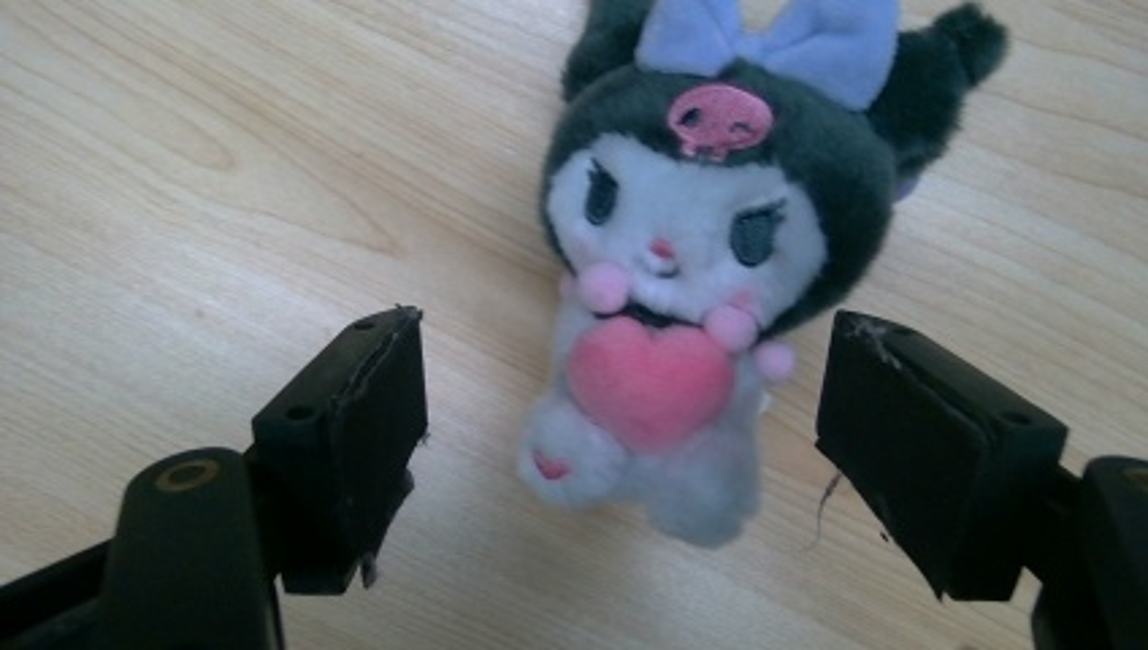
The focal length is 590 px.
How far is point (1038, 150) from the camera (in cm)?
15.6
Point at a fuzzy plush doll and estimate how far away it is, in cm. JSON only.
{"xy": [743, 144], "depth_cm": 11.2}
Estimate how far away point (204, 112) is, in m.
0.154
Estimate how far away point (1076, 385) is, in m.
0.161
